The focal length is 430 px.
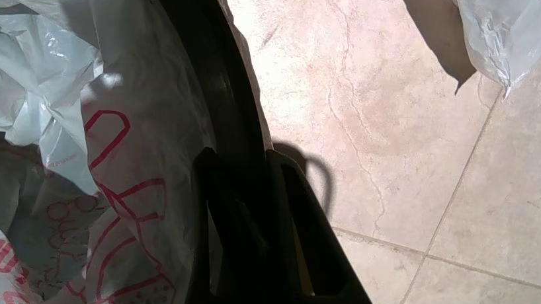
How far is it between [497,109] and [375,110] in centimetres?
12.0

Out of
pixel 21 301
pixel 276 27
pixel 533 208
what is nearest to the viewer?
pixel 21 301

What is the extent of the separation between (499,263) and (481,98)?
182 mm

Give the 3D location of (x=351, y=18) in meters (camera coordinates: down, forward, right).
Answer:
(-0.117, 0.393, 0.068)

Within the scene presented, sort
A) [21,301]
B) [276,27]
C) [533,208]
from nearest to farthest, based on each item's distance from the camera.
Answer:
[21,301] → [276,27] → [533,208]

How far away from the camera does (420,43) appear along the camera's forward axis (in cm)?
41.0

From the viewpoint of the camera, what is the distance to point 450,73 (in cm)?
42.1

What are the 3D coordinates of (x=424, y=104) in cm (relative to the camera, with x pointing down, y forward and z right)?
(-4.5, 42.3, 14.2)

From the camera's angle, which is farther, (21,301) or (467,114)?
(467,114)

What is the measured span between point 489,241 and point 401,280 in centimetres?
10.1

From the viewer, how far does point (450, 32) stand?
1.353 ft

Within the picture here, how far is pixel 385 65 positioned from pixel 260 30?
0.12 metres

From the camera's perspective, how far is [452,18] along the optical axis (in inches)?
16.16

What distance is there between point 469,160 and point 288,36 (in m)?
0.22

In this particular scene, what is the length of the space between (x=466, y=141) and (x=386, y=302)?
185 mm

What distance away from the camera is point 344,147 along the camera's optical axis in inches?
16.46

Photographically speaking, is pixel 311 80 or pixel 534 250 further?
pixel 534 250

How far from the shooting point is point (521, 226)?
1.551ft

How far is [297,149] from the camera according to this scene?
1.348 ft

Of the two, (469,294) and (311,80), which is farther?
(469,294)

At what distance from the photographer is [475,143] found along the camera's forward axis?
0.44 metres

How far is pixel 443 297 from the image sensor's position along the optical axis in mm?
476

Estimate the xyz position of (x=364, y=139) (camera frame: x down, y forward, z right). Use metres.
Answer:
(-0.011, 0.420, 0.087)
